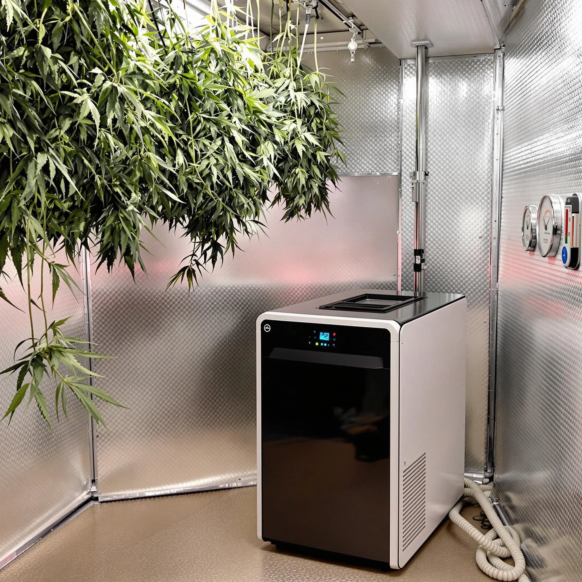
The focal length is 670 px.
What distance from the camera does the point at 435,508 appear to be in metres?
3.15

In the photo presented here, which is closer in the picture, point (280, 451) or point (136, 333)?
point (280, 451)

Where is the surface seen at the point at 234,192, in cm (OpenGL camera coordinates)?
(-23, 40, -271)

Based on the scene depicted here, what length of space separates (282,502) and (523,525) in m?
1.05

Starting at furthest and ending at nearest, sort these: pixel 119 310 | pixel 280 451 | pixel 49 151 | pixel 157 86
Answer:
pixel 119 310, pixel 280 451, pixel 157 86, pixel 49 151

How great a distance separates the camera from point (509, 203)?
11.0 feet

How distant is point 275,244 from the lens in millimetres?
3855

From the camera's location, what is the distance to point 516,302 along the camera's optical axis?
314 centimetres

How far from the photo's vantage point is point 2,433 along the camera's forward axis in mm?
2947

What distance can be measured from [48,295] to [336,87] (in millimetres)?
2024

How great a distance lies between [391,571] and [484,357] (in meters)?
1.41

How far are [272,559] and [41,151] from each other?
2056 mm

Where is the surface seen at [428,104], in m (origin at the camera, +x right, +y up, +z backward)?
(0.78, 1.06, -3.79)

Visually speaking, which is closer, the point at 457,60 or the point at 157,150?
the point at 157,150

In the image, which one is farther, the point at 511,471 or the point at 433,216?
the point at 433,216

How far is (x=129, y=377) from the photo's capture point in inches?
140

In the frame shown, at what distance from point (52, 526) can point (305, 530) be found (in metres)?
1.27

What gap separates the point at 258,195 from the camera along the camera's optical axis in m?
3.12

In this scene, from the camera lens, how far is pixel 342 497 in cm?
284

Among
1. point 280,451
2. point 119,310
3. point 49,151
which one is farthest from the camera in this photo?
point 119,310

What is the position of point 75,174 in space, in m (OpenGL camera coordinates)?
(-0.63, 0.34, -1.95)

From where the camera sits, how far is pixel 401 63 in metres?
3.79

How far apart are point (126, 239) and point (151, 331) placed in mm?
1567
